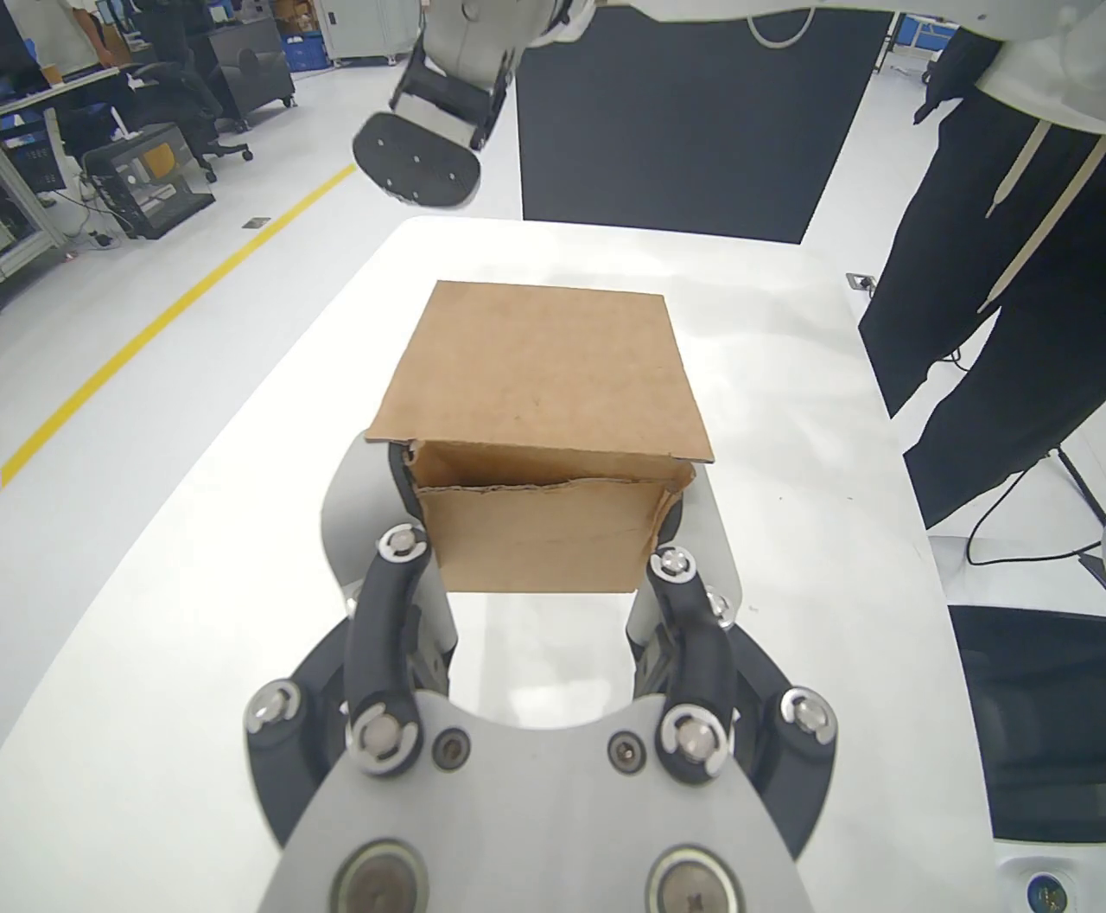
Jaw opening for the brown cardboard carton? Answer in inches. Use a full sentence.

In reality, the brown cardboard carton is 3.2 inches wide.

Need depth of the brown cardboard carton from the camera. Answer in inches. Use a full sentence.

In this image, the depth of the brown cardboard carton is roughly 4.5 inches.

